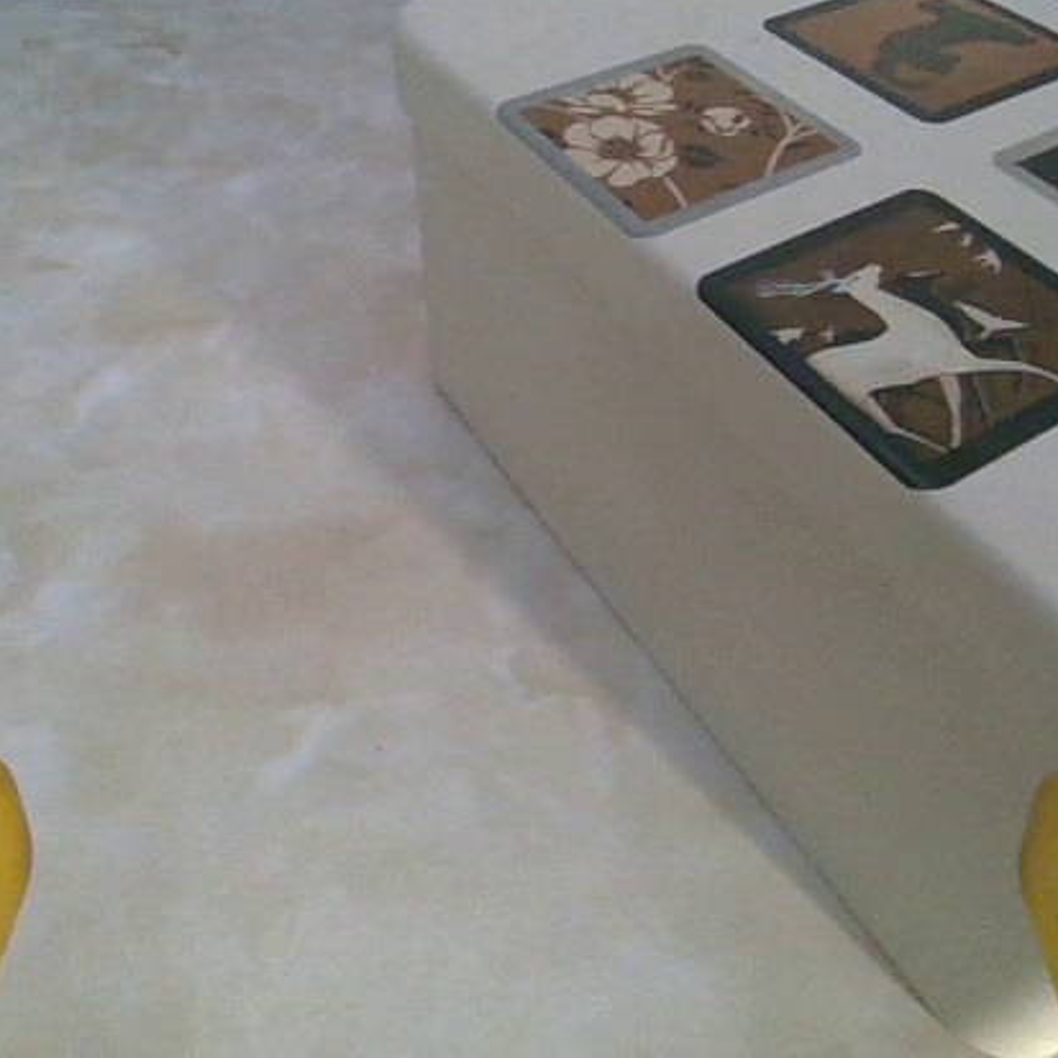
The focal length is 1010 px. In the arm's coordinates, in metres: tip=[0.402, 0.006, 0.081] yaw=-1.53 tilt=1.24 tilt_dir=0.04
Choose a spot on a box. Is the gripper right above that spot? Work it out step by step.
Box: at (915, 495)
Going straight down, the gripper lands at: (514, 1032)
Error right in the picture ≈ 0.039 m
Error up in the picture ≈ 0.026 m
Picture right, in the arm's axes = (cos(yaw), sin(yaw)) = (cos(-1.53), sin(-1.53)) = (0.041, -0.999)
Picture up, in the arm's axes = (-sin(yaw), cos(yaw)) = (0.999, 0.041)
Move = error right * picture right + error up * picture up = 0.039 * (0.041, -0.999) + 0.026 * (0.999, 0.041) = (0.028, -0.038) m
Target = tip + move = (0.402, 0.006) + (0.028, -0.038) = (0.430, -0.032) m
Length of the move = sqrt(0.028^2 + (-0.038)^2) = 0.047 m
Lined up (within 0.02 m)? 0.047 >= 0.02, so no
